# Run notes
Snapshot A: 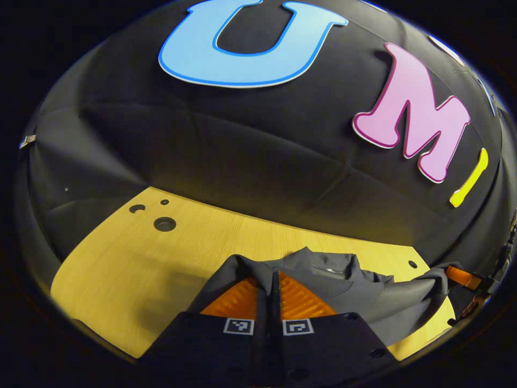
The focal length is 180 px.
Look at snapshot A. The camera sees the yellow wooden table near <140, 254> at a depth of 26.2 centimeters.
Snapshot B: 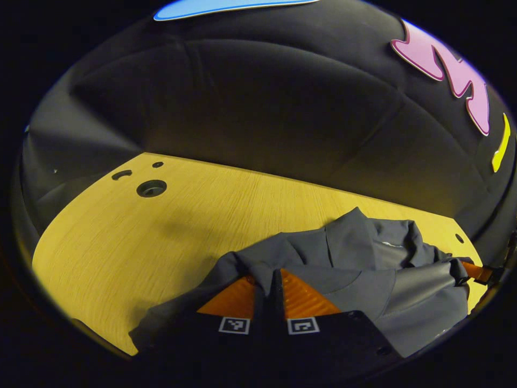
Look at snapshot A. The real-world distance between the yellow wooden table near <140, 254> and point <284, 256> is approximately 31.5 centimeters.
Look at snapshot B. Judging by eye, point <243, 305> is 8.1 centimeters from the camera.
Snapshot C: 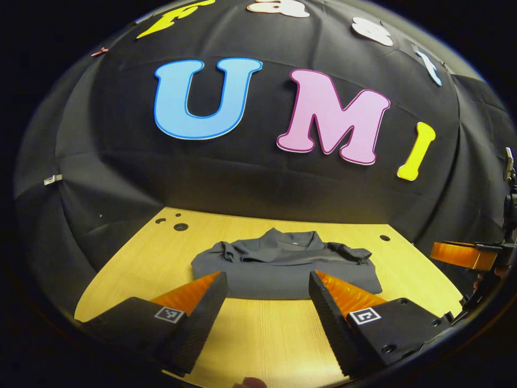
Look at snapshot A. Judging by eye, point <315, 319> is 5.9 centimeters from the camera.
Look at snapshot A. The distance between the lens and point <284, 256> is 37.1 centimeters.
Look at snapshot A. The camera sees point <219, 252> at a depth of 33.5 centimeters.
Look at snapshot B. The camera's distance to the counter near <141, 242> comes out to 16.1 centimeters.
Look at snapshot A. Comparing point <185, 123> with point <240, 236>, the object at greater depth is point <240, 236>.
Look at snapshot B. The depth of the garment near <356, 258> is 17.8 centimeters.
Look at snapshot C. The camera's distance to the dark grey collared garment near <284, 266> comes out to 39.3 centimeters.
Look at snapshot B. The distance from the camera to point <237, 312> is 7.4 centimeters.
